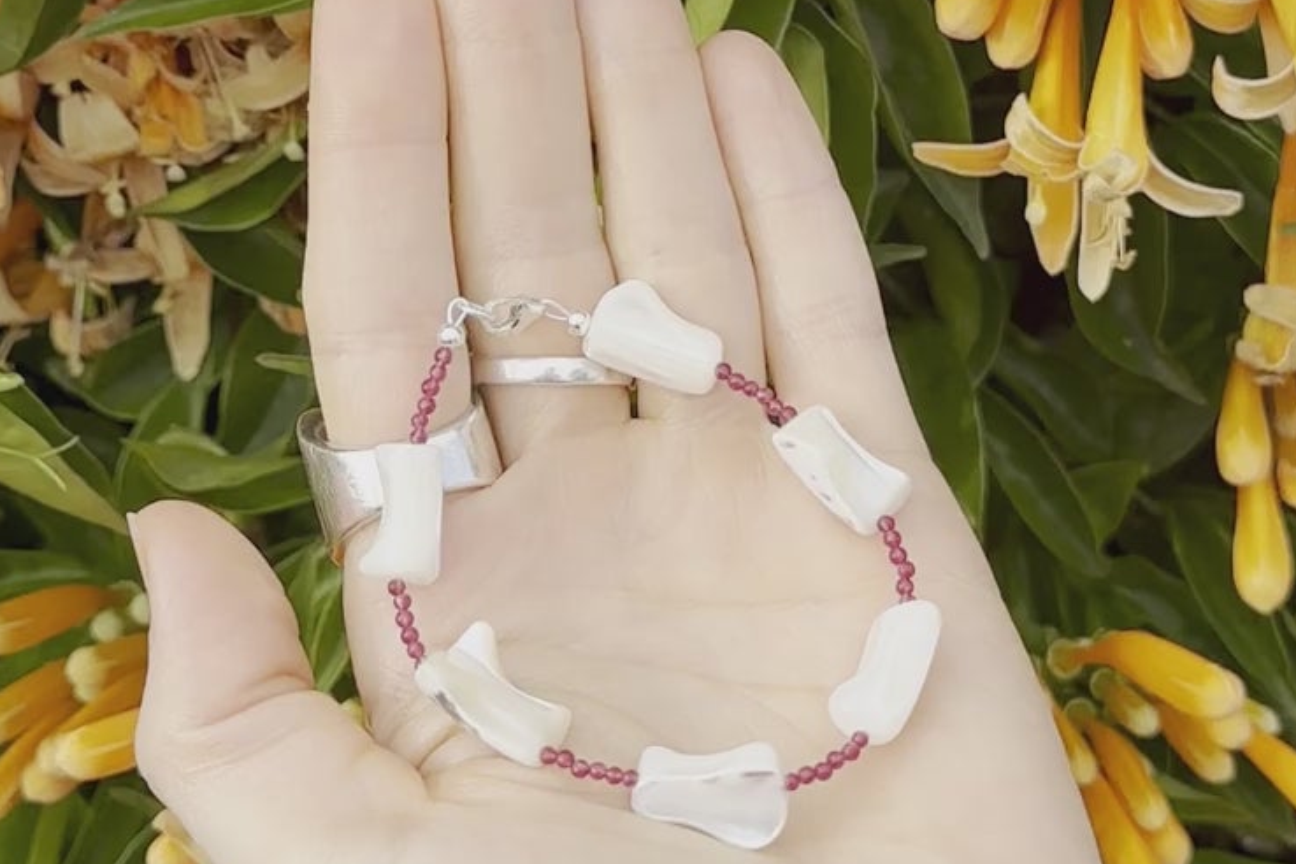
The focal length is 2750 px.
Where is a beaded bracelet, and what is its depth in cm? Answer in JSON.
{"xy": [543, 724], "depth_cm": 30.2}
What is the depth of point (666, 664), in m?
0.335
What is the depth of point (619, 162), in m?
0.334
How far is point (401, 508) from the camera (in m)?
0.307
